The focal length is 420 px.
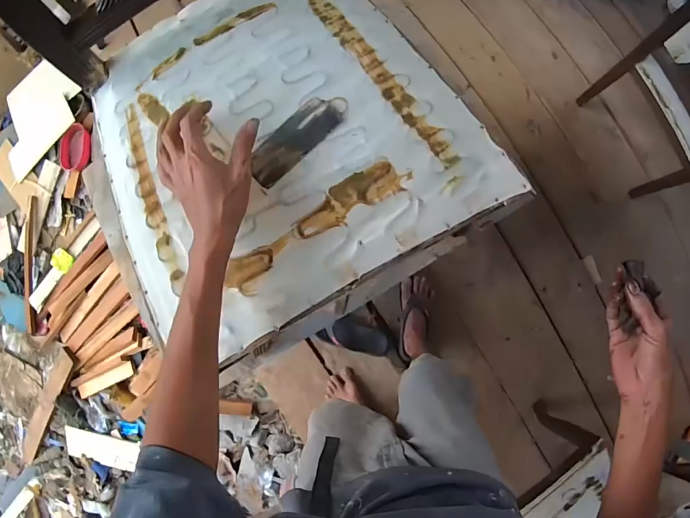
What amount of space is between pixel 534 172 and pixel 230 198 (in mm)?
1228

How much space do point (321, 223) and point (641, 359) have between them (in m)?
0.37

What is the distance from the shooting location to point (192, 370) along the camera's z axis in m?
0.35

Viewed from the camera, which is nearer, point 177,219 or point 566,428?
point 177,219

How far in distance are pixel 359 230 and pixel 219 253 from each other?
6.29 inches

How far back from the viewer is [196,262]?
0.39m

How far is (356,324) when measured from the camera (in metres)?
1.23

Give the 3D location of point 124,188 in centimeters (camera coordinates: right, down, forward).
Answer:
(-28.7, -8.9, 48.7)

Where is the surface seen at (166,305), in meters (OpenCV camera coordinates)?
(-0.215, 0.056, 0.476)

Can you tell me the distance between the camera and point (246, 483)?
4.599ft

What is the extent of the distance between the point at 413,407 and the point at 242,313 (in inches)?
15.72

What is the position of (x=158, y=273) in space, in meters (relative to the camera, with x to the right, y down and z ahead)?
(-0.226, 0.017, 0.475)

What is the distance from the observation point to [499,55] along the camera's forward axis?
1361 mm

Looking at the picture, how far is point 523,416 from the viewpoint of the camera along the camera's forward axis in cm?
122.7

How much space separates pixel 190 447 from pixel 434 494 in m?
0.31

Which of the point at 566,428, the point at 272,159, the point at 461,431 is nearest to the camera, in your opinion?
the point at 272,159

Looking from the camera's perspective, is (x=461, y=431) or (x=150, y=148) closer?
(x=150, y=148)

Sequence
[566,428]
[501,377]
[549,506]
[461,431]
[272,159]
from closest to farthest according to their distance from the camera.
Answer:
[272,159], [461,431], [549,506], [566,428], [501,377]

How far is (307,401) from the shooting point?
126.4 centimetres

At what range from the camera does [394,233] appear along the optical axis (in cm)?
47.3

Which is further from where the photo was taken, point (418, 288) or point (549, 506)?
point (418, 288)

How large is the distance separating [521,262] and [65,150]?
1773 mm

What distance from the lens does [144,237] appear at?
47.8 centimetres
